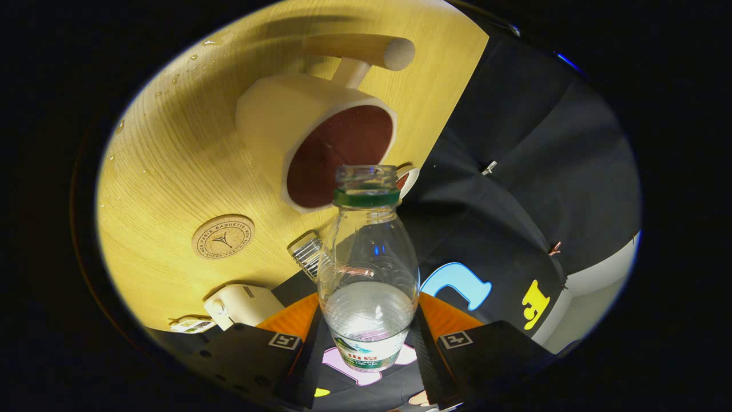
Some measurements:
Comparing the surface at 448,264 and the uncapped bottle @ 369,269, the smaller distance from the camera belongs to the uncapped bottle @ 369,269.
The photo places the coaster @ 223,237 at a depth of 19.6 cm.
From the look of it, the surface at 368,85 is 18.3 cm from the camera.
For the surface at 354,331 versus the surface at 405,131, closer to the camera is the surface at 354,331.
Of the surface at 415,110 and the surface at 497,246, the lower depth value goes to the surface at 415,110.
